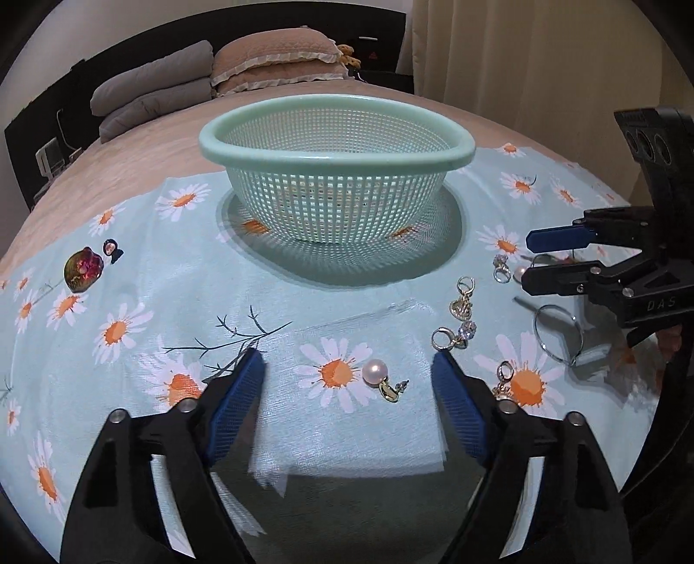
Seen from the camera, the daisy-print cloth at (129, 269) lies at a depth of 16.2 cm.
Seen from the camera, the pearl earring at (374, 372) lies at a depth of 12.2 cm.
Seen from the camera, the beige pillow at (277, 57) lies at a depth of 90.7 cm.
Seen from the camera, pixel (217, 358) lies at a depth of 11.9 cm.
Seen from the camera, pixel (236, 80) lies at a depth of 93.0 cm.
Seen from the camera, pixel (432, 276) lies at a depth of 16.9 cm.
